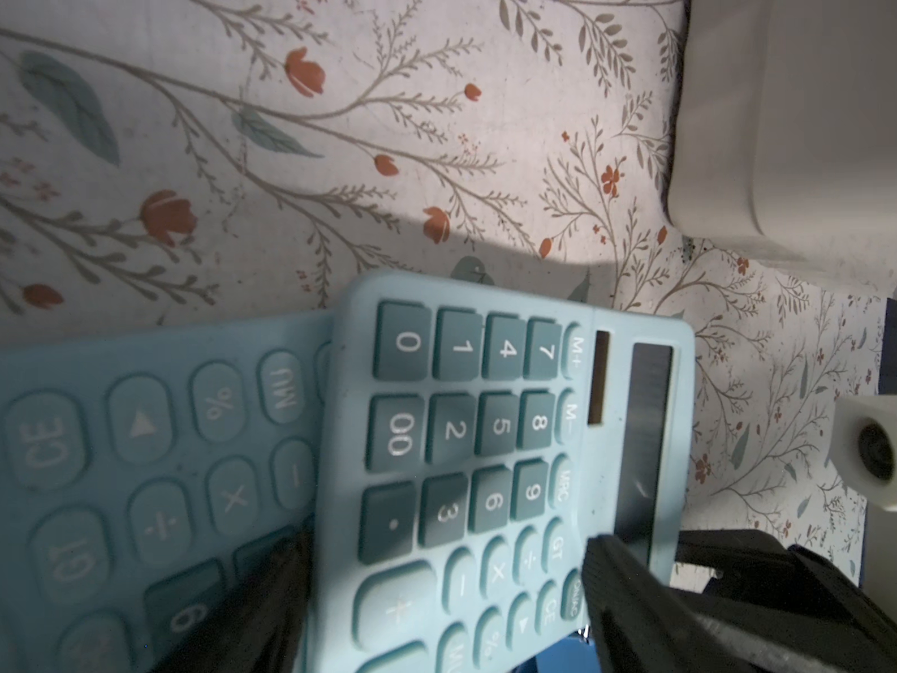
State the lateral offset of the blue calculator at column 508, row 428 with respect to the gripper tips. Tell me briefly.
Close to 1.9 centimeters right.
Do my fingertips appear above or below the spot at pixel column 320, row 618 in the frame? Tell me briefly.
The fingertips appear above the spot at pixel column 320, row 618 in the frame.
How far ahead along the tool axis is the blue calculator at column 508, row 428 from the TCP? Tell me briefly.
2.5 centimeters in the pointing direction.
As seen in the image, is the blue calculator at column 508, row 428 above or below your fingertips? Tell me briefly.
The blue calculator at column 508, row 428 appears above the fingertips in the image.
